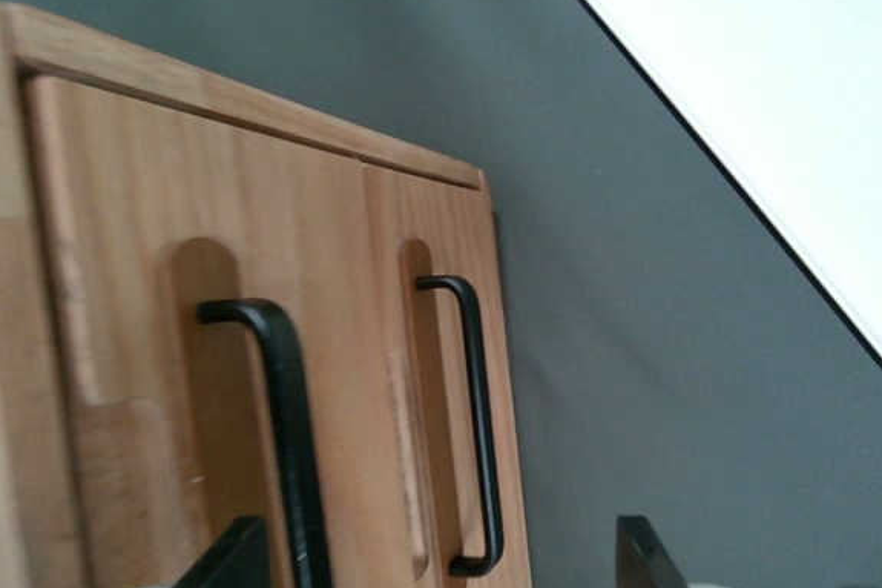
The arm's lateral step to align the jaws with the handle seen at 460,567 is 0.2 centimetres to the right.
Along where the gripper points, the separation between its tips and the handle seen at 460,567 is 16.7 centimetres.
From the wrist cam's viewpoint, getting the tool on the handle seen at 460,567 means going down.
